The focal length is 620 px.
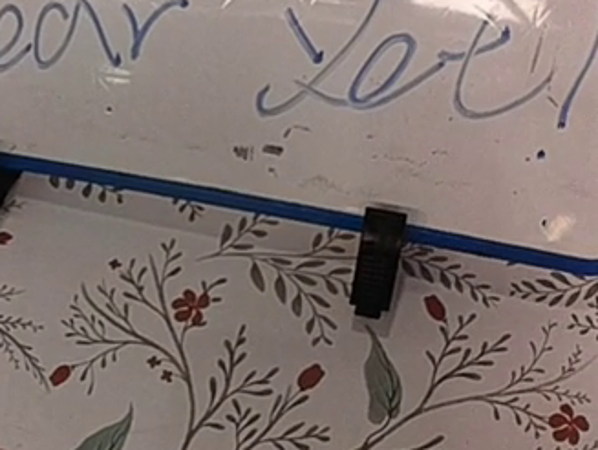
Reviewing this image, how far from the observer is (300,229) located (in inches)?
8.94

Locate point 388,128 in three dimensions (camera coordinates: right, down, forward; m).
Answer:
(0.028, -0.030, 0.191)

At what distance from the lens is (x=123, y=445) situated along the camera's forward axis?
0.187 metres

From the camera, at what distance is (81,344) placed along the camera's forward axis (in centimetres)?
20.2

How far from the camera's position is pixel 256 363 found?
0.203 metres

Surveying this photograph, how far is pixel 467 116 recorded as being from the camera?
0.611 feet

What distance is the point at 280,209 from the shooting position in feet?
0.669

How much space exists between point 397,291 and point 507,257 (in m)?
0.041

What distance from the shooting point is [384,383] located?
0.662 feet

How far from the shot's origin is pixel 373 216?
190 millimetres

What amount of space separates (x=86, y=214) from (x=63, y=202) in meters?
0.012

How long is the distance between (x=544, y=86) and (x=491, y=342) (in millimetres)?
88

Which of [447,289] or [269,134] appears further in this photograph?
[447,289]

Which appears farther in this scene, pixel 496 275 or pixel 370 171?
pixel 496 275

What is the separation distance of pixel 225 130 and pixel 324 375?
0.086 meters

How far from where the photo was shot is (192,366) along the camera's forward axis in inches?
7.92

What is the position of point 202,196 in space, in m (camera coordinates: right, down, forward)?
(-0.032, -0.009, 0.206)

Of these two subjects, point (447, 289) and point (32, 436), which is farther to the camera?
point (447, 289)

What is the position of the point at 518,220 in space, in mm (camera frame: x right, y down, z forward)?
(71, -2, 194)

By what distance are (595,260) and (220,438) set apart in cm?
13.6

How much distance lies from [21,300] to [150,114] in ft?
0.272
